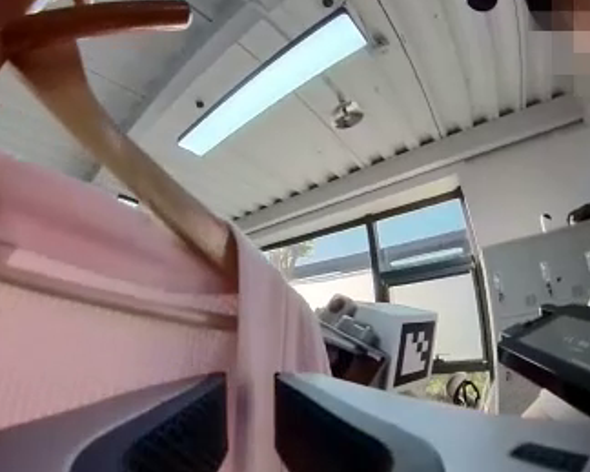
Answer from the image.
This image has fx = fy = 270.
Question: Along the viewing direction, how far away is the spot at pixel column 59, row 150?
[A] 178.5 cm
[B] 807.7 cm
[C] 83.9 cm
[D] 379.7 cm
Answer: A

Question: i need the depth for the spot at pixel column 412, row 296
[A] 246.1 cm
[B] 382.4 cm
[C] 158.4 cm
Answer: A

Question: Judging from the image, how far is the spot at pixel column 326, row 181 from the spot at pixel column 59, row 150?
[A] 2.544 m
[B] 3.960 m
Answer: A

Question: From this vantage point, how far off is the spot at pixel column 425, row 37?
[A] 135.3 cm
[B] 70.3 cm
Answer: A

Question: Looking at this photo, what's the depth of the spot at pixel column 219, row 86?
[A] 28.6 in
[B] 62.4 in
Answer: B

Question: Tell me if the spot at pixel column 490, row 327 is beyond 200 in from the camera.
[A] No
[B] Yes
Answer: A

